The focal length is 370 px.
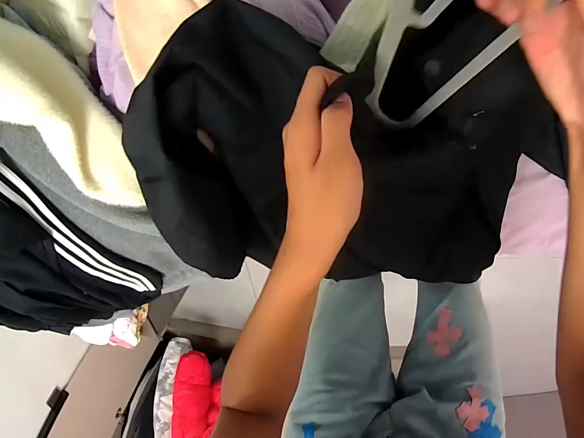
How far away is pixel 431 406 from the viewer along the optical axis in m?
0.468

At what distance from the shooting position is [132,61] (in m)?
0.386

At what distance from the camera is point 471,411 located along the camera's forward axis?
1.460ft

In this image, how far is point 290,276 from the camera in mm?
275

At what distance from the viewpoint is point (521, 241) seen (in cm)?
68.5

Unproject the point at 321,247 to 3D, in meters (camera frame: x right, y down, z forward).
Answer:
(0.021, 0.020, 0.259)

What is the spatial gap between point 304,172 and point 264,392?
226mm

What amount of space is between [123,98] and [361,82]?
0.321 m

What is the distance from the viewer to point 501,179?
1.731 ft

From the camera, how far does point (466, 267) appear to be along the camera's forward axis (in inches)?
21.69

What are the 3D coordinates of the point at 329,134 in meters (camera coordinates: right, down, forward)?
(0.023, -0.054, 0.231)

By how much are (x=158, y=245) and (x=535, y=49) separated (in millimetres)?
584

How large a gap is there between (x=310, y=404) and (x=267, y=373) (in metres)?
0.242

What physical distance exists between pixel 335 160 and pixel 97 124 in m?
0.341

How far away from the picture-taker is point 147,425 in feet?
4.827

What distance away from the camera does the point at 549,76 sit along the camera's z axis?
0.193 meters

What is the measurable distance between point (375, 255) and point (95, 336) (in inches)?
43.66

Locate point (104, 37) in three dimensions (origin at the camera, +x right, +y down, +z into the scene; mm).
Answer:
(-255, -219, 382)
